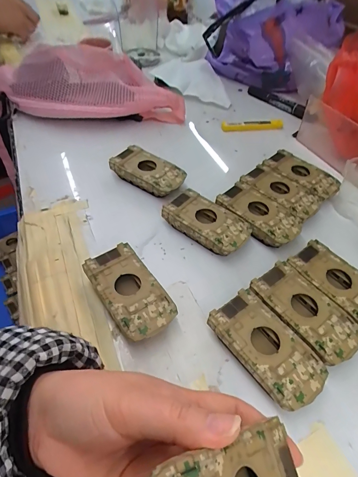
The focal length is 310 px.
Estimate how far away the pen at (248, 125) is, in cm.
51.6
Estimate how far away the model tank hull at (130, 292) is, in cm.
29.5
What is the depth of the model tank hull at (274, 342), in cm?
26.5
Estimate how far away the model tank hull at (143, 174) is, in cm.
41.1
